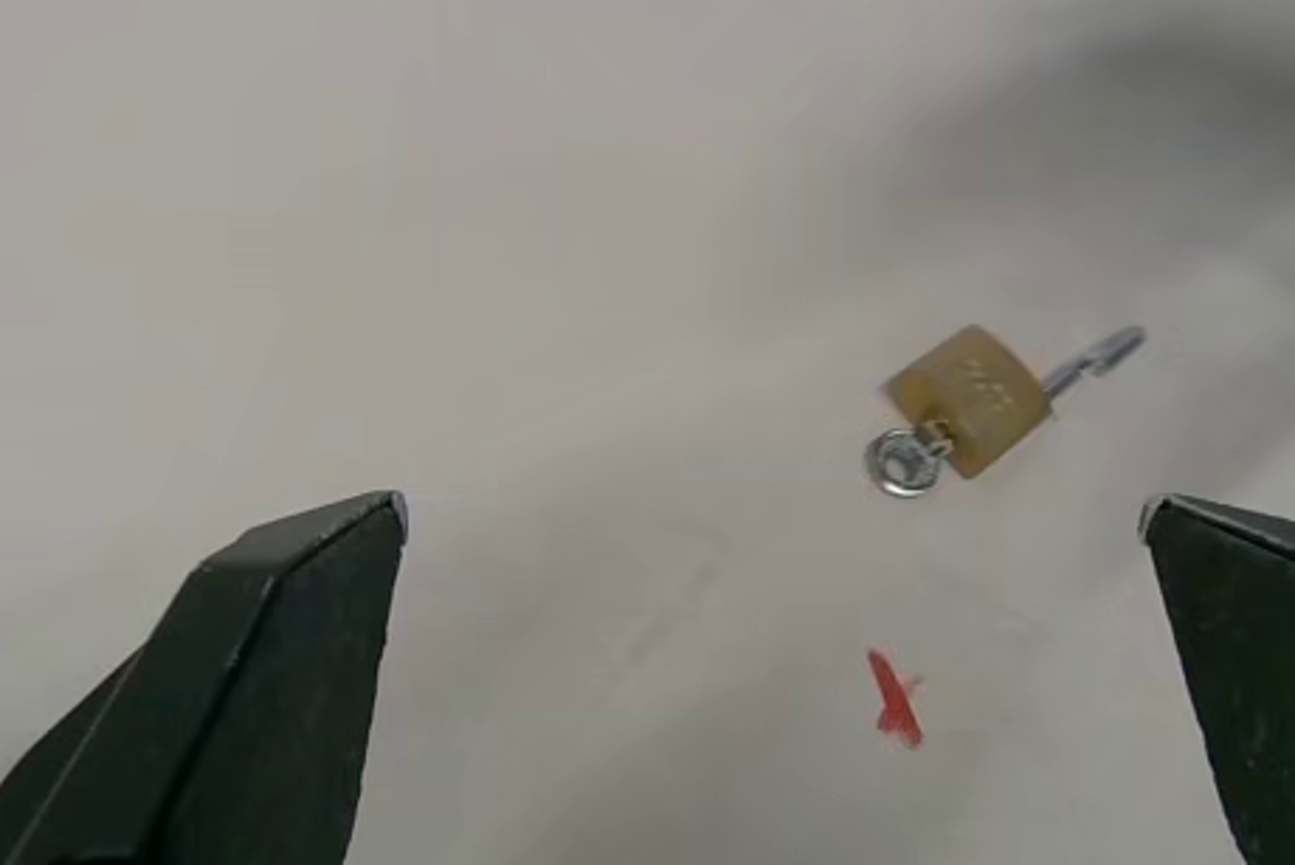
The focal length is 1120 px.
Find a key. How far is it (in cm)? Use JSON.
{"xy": [969, 401], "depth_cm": 20.8}
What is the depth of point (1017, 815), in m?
0.163
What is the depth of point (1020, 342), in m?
0.219
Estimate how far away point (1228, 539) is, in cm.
9.1
